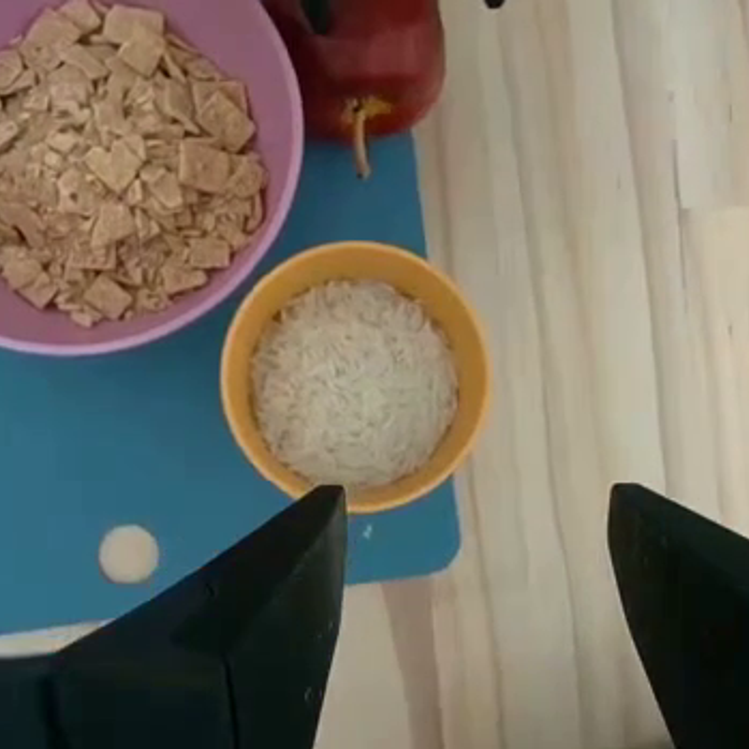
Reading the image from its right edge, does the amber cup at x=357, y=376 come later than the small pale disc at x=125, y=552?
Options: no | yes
no
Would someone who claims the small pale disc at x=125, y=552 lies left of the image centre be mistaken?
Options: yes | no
no
